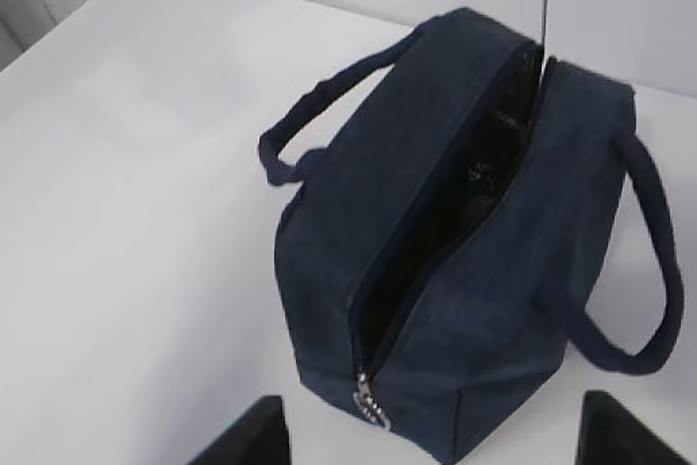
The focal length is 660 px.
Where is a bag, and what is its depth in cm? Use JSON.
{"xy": [392, 239], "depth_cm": 32.8}
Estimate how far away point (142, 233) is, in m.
0.605
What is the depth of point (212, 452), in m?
0.096
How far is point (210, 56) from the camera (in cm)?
72.7
